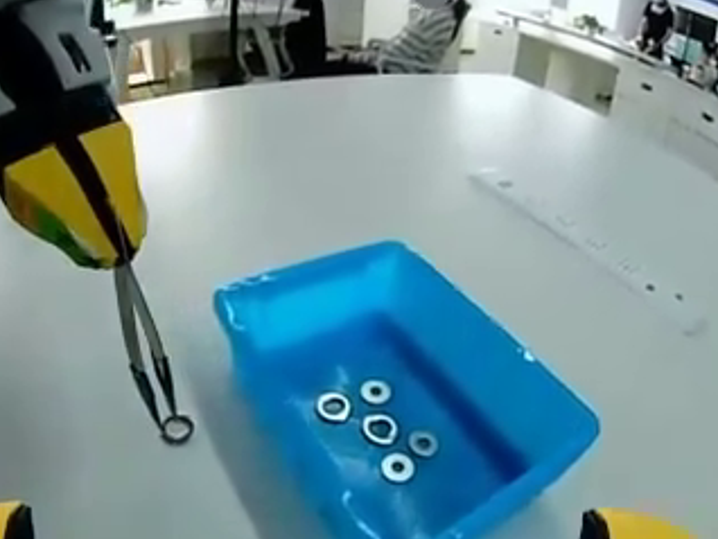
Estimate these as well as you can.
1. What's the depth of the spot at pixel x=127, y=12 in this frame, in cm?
246.2cm
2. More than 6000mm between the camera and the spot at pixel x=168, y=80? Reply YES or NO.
NO
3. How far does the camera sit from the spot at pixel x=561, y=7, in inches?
185.1in
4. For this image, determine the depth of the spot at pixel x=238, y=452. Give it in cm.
21.8cm
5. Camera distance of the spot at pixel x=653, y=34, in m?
3.853m
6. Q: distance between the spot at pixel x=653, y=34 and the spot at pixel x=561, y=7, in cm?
125.6cm
